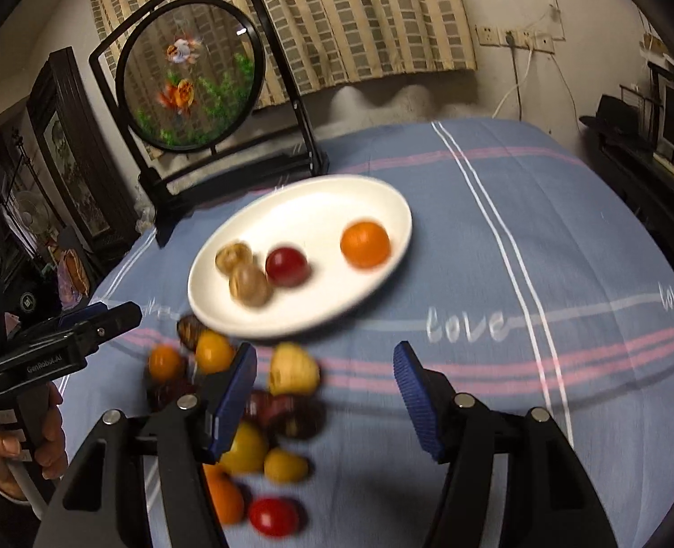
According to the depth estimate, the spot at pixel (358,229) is 24.2 cm from the camera.
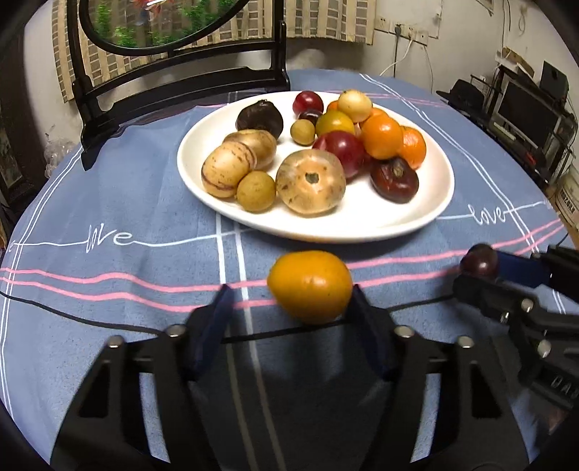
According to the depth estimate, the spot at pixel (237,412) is 8.1 cm from the camera.
